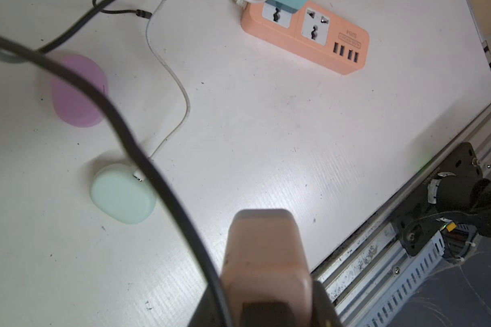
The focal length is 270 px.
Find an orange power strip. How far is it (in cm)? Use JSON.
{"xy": [312, 33], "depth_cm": 31.0}
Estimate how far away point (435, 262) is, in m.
0.418
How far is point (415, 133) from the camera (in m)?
0.411
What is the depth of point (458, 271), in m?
0.436
